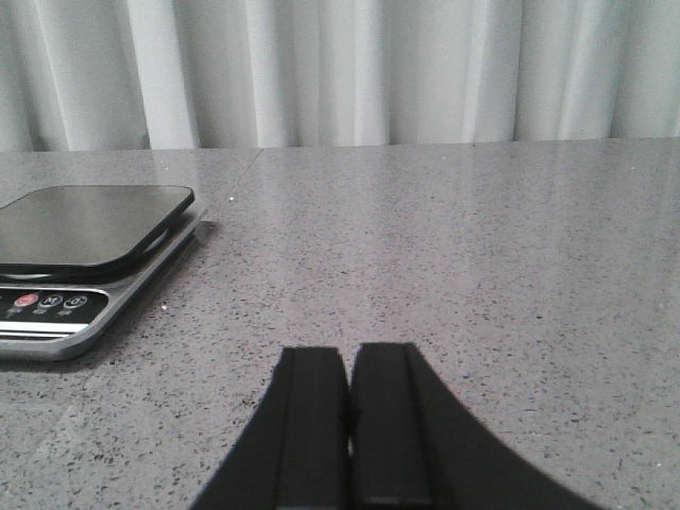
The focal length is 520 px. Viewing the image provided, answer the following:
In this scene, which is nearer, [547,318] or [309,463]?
[309,463]

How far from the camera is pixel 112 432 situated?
0.763 ft

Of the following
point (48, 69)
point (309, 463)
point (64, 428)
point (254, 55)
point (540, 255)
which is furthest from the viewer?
point (48, 69)

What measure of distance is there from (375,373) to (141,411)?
0.18m

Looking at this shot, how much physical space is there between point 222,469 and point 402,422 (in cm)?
2.9

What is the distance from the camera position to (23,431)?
0.772 ft

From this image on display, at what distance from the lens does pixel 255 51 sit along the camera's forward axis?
25.58 inches

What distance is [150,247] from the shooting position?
354mm

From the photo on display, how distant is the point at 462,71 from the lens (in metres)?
0.67

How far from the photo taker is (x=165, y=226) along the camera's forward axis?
1.190 feet

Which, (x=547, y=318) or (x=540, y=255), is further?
(x=540, y=255)

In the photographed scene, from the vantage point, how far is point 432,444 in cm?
7.5

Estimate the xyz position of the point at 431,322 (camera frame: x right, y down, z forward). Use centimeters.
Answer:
(5.5, 4.6, 30.2)

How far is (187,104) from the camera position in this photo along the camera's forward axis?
680mm

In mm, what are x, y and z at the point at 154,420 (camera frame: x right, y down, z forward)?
(-82, 80, 239)

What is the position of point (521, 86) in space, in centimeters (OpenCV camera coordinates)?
(23.8, -20.1, 67.8)

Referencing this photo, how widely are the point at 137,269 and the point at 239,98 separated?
427mm

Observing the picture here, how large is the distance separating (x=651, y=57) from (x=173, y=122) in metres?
0.61

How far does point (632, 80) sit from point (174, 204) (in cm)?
58.4

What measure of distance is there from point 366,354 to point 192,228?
1.042ft

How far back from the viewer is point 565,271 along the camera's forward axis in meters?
0.35

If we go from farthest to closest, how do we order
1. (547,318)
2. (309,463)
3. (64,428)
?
1. (547,318)
2. (64,428)
3. (309,463)

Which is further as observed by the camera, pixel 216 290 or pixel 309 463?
pixel 216 290
